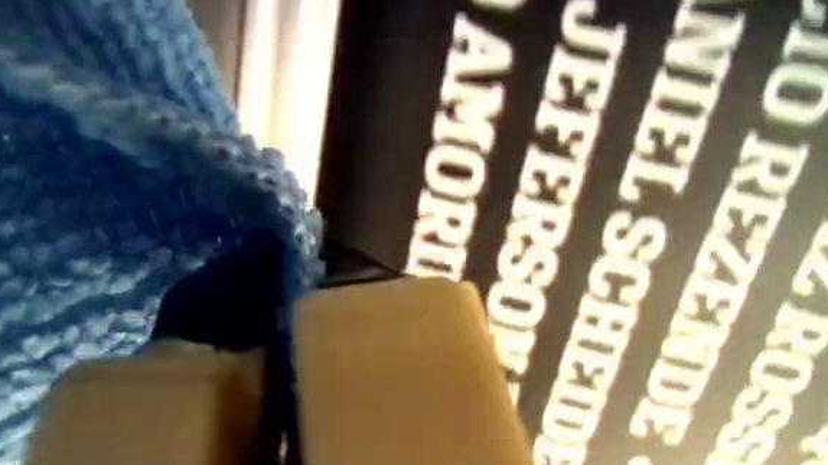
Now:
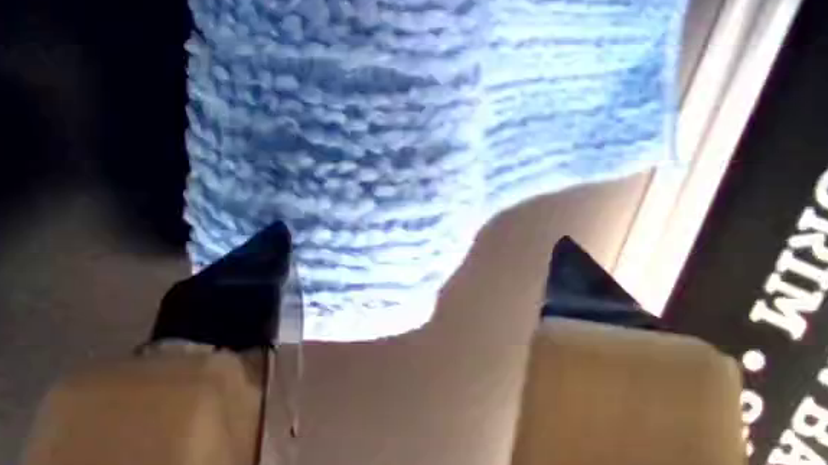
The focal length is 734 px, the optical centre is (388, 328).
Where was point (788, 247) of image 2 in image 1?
[414, 232]
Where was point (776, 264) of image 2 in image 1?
[409, 251]
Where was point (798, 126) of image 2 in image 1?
[390, 107]
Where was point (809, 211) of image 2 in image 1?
[424, 192]
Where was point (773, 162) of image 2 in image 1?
[378, 148]
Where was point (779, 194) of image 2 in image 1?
[392, 179]
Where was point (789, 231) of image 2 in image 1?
[411, 216]
